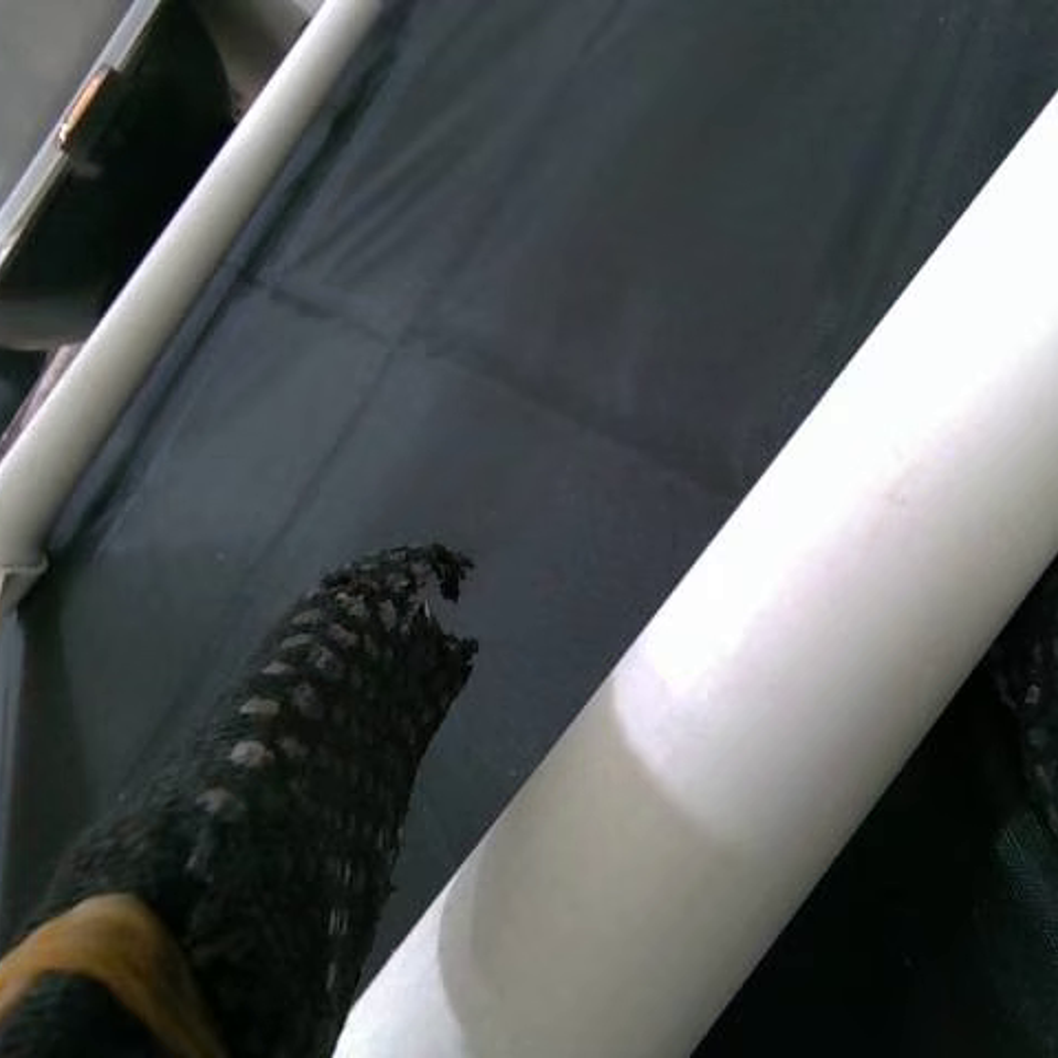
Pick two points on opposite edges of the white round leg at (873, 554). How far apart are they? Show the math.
True size ≈ 2.9 cm
Edges: (765, 473), (988, 642)
Size in the image = √((988 - 765)² + (642 - 473)²) = 280 px
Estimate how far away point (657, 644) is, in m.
0.09
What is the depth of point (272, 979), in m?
0.07
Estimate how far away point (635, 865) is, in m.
0.08
